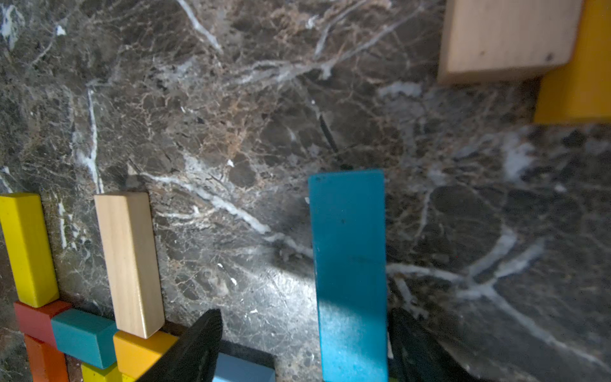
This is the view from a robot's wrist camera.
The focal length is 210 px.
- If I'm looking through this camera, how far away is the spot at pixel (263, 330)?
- It's about 5.0 in away.
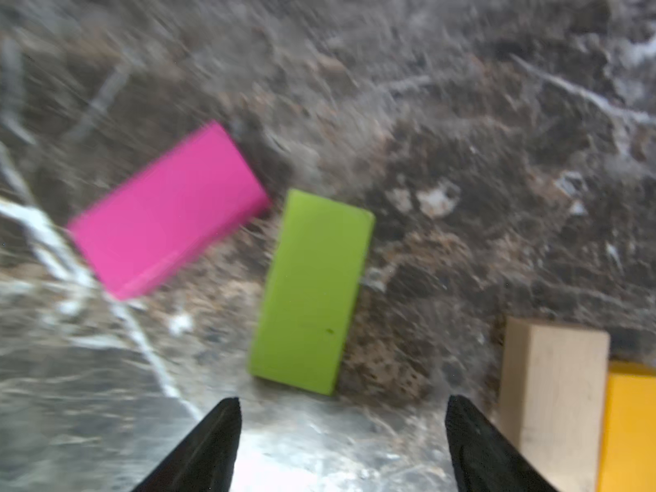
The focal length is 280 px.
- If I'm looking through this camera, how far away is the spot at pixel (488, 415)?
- It's about 4.2 in away.
